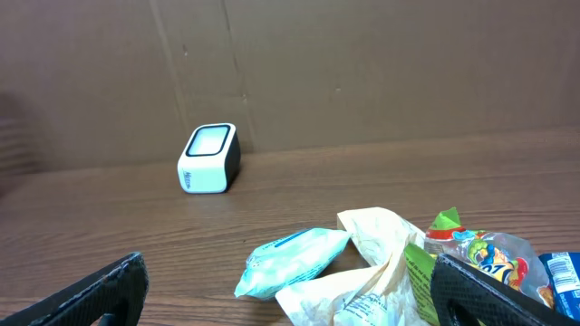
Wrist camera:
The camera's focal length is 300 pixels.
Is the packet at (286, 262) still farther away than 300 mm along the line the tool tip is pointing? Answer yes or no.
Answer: no
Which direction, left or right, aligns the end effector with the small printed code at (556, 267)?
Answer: right
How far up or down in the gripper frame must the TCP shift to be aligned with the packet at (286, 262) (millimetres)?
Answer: down by 136 mm
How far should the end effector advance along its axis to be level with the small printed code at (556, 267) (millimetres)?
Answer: 121 mm
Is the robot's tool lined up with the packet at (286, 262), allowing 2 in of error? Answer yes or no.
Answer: no
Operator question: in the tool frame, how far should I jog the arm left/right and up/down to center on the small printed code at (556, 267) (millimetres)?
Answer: right by 232 mm, then down by 117 mm
